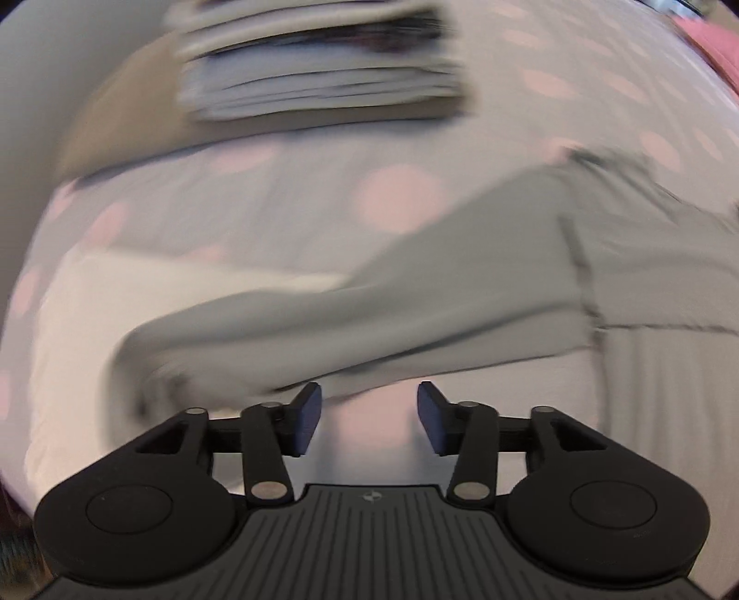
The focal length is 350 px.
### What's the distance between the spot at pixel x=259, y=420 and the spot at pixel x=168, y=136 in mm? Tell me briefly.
348 mm

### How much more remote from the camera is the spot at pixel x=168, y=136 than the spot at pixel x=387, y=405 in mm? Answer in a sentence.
The gap is 81 mm.

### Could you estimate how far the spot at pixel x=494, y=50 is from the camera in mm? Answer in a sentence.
The depth is 340 mm.

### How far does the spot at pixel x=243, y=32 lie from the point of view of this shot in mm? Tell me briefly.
188 mm, roughly.

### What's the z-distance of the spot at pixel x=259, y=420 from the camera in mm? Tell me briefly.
91 mm, roughly.

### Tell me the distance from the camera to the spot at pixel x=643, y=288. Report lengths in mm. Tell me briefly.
Looks like 218 mm.

